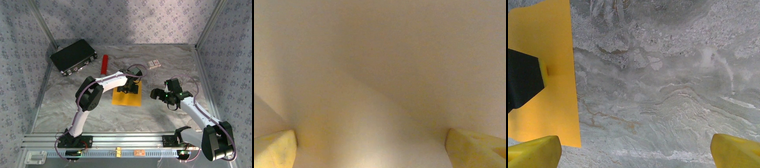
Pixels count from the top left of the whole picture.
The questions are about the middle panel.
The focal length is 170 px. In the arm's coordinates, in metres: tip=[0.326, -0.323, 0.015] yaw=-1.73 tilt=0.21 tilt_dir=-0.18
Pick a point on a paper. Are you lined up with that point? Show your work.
Paper: at (366, 56)
Where the gripper would land: (370, 138)
Offset right in the picture ≈ -0.002 m
Offset up in the picture ≈ 0.044 m
Picture right, in the arm's axes = (cos(yaw), sin(yaw)) = (cos(-1.73), sin(-1.73)) = (-0.159, -0.987)
Picture up, in the arm's axes = (-sin(yaw), cos(yaw)) = (0.987, -0.159)
Move = offset right × picture right + offset up × picture up = -0.002 × (-0.159, -0.987) + 0.044 × (0.987, -0.159) = (0.044, -0.005) m
New position = tip + move = (0.326, -0.323) + (0.044, -0.005) = (0.370, -0.328) m
Length of the move = √(0.044² + (-0.005)²) = 0.044 m
Lined up (within 0.02 m)? 0.044 ≥ 0.02, so no
